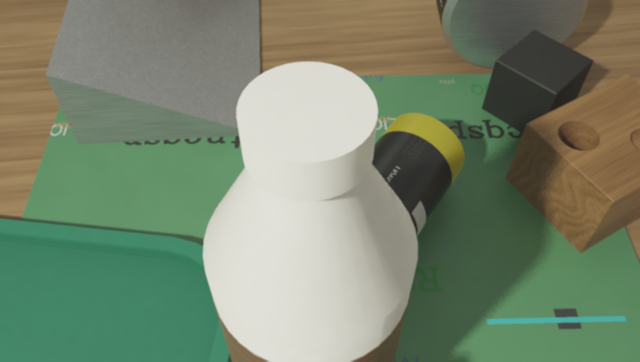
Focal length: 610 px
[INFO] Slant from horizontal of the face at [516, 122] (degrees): 90 deg
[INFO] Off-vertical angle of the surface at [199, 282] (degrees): 90 deg
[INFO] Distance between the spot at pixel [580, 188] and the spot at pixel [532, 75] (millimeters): 75 mm
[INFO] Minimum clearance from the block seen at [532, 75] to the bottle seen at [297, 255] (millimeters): 162 mm
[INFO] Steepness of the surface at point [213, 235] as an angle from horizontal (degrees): 64 deg
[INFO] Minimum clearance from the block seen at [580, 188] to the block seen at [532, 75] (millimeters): 11 mm
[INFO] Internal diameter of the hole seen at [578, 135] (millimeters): 20 mm
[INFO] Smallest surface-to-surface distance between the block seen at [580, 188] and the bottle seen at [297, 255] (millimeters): 120 mm
